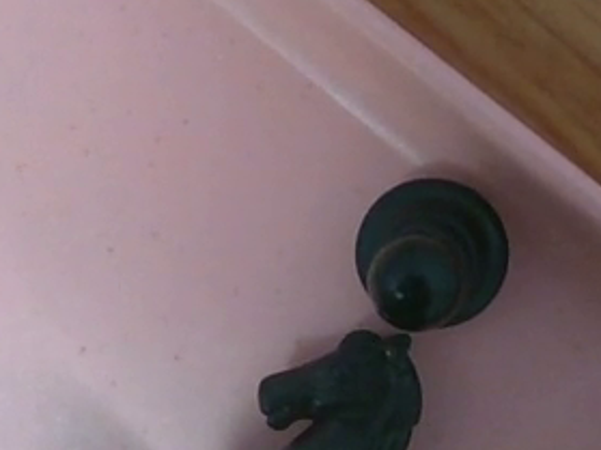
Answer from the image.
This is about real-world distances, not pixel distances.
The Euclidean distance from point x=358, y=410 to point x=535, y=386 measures 0.8 inches.
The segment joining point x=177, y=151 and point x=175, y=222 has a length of 0.3 inches.
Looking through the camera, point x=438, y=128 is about 3.4 inches away.
